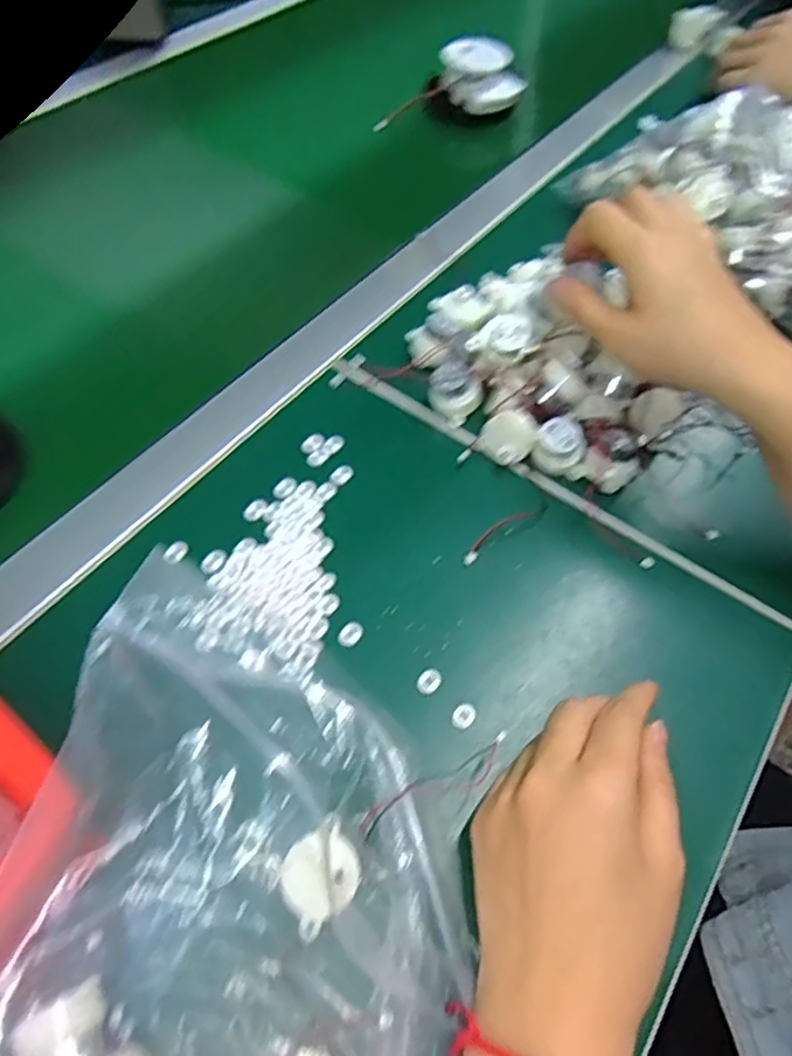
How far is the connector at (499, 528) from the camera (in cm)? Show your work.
Endpoints: (462, 564), (542, 506)
True size ≈ 6.0 cm
Size in the image = √((542 - 462)² + (564 - 506)²) = 99 px
Focal length ≈ 670 px
Distance = focal length × true size / size in the image = 670 × 6.0 / 99 = 40.6 cm
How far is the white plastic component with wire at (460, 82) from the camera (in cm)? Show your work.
Endpoints: (378, 122), (518, 102)
True size ≈ 14.2 cm
Size in the image = √((518 - 378)² + (122 - 102)²) = 141 px
Distance = focal length × true size / size in the image = 670 × 14.2 / 141 = 67.5 cm
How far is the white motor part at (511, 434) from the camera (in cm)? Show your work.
Endpoints: (478, 438), (535, 438)
True size ≈ 3.6 cm
Size in the image = 535 - 478 = 57 px
Distance = focal length × true size / size in the image = 670 × 3.6 / 57 = 42.3 cm
